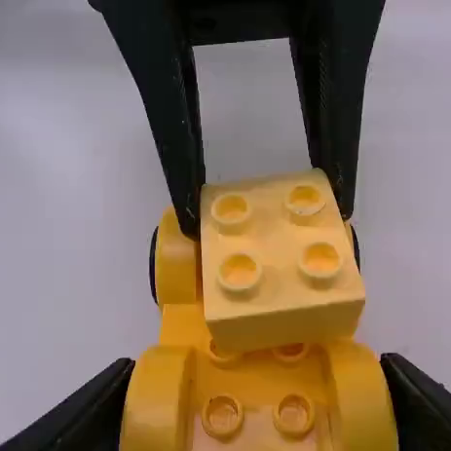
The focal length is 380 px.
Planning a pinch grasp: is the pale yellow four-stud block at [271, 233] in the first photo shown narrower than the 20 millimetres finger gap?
No

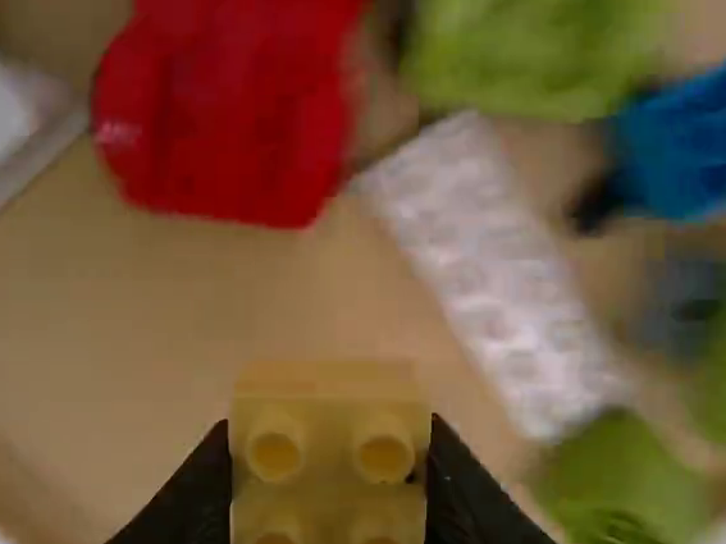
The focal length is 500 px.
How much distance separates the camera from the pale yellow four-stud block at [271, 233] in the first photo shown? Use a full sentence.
The distance from the camera to the pale yellow four-stud block at [271, 233] in the first photo shown is 87 millimetres.

